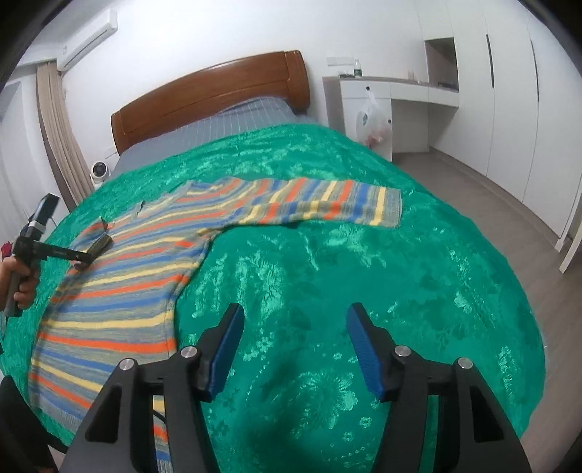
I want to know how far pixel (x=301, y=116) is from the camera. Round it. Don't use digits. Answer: one hundred forty-four centimetres
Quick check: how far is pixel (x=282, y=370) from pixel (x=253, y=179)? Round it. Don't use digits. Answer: thirty-five centimetres
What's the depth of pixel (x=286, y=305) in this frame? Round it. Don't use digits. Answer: eighteen centimetres
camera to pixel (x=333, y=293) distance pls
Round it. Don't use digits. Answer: eighteen centimetres
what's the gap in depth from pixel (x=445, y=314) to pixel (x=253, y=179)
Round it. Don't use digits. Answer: twenty-seven centimetres
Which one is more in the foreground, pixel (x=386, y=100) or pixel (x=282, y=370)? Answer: pixel (x=282, y=370)
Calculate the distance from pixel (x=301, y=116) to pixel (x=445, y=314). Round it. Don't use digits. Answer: one hundred sixty-five centimetres
